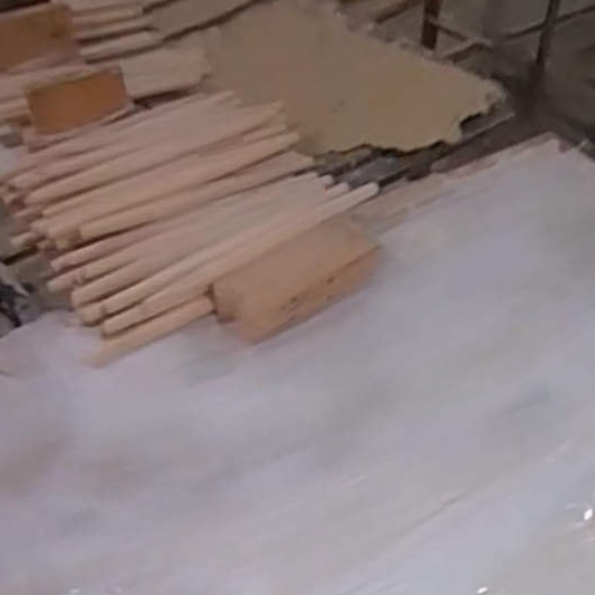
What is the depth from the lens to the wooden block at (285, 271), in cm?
106.1
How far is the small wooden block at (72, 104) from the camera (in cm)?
126.5
